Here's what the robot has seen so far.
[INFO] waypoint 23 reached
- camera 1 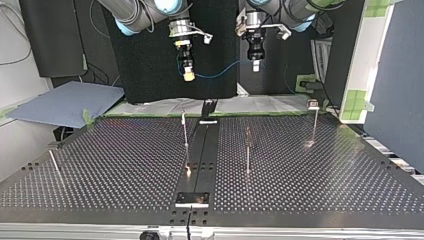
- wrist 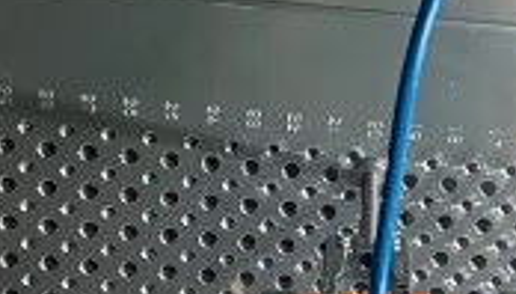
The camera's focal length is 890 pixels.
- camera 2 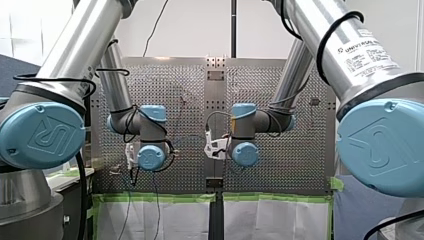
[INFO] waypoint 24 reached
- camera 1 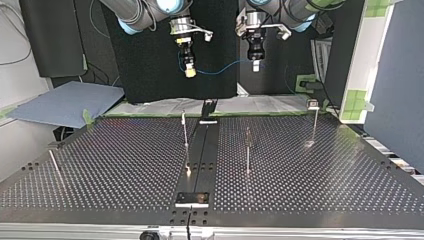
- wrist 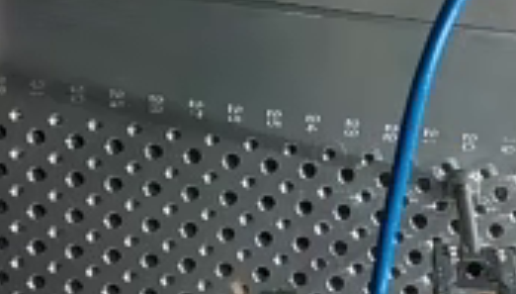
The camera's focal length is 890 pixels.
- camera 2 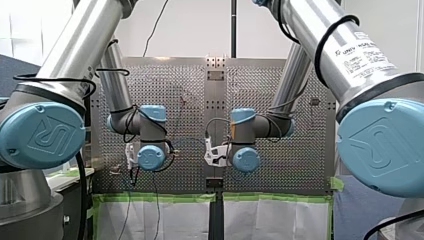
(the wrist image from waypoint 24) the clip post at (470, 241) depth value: 36.0 cm
